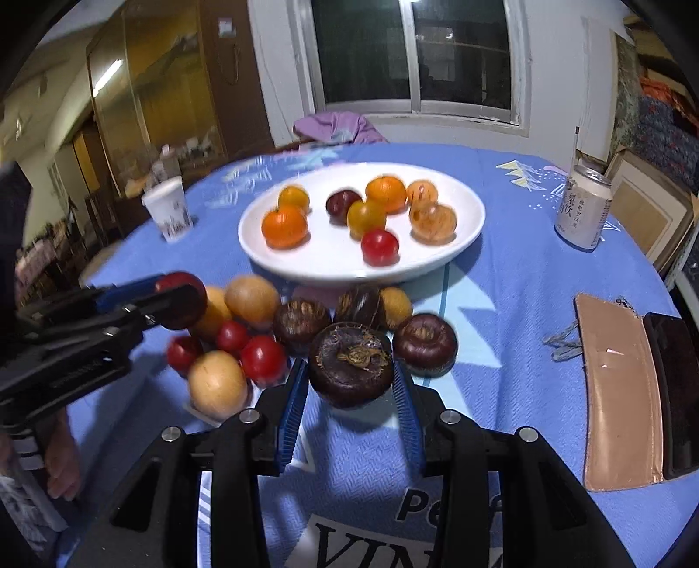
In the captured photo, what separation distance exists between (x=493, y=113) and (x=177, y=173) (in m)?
1.664

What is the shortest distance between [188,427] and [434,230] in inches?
9.96

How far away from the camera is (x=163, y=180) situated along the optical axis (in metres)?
1.069

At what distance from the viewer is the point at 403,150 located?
1.612 feet

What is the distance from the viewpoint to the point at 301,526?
0.332 feet

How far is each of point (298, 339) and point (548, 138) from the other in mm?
1505

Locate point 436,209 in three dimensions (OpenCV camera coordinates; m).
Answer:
(0.076, -0.078, 0.222)

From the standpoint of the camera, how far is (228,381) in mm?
144

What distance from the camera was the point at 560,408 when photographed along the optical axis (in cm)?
12.3

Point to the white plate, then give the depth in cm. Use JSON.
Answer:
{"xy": [468, 206], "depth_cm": 25.9}

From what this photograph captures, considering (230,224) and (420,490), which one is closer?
(420,490)

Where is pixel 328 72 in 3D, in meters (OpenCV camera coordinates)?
(-0.129, -1.264, 1.113)

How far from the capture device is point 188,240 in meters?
0.341

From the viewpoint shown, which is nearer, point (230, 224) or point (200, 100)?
point (230, 224)

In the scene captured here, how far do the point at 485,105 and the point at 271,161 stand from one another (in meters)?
1.204

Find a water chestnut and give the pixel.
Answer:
(350, 364)

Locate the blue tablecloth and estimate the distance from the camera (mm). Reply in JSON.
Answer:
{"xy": [516, 280], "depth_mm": 209}

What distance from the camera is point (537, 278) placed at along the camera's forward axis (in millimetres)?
208

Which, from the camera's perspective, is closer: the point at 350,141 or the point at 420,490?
the point at 420,490

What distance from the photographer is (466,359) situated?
0.540 feet
